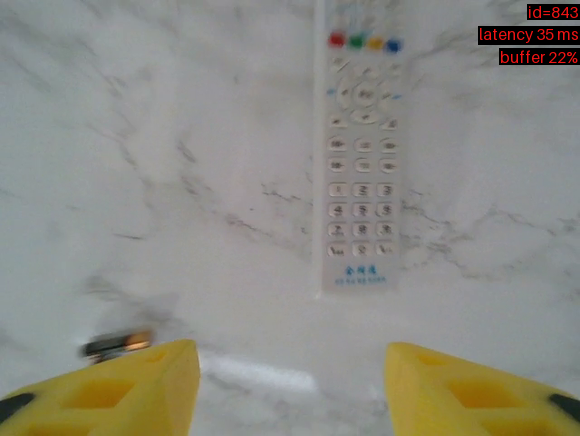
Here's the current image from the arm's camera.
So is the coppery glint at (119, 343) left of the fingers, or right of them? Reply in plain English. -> My answer: left.
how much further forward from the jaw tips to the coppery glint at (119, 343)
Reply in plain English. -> 3.8 inches along the approach axis.
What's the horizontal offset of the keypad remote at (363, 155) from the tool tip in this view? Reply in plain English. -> That's 1.4 inches right.
